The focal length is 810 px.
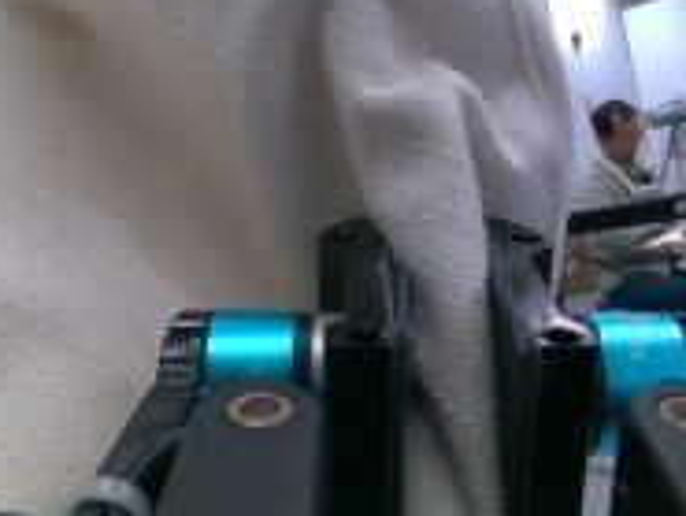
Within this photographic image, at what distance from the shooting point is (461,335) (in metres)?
0.091

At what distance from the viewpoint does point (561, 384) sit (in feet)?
0.264

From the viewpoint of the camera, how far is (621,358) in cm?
8.3

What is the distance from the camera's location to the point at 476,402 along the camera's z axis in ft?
0.293

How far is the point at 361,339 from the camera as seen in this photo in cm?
8.2

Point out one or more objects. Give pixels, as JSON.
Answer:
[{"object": "cloth", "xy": [120, 176]}]

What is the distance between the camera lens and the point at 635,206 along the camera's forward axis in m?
1.299
